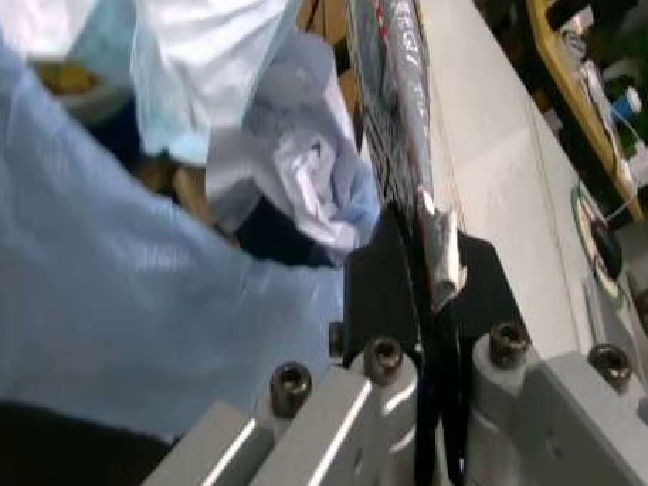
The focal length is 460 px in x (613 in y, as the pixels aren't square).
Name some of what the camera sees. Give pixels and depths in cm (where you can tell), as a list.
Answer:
- wrapper [393,13]: 12.1 cm
- tissues [152,13]

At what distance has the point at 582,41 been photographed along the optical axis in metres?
1.501

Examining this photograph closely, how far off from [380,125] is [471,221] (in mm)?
453

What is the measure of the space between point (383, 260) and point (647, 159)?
6.440ft

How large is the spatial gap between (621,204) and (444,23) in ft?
4.532

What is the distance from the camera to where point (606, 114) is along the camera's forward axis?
174.7 centimetres

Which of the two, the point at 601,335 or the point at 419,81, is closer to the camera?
the point at 419,81

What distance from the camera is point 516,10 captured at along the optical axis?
1623mm

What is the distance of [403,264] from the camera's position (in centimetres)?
11.0

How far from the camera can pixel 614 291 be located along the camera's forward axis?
91.6 cm

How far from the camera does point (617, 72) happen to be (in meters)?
2.708

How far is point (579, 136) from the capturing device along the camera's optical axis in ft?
5.055

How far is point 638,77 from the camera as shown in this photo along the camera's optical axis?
2524 millimetres

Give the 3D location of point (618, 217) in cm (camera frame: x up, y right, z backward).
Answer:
(7.6, 117.9, -173.5)

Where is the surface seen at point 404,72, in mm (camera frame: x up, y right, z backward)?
(32, 21, -115)

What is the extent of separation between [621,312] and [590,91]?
102.8cm

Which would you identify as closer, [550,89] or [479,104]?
[479,104]

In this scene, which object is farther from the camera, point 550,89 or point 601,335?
point 550,89
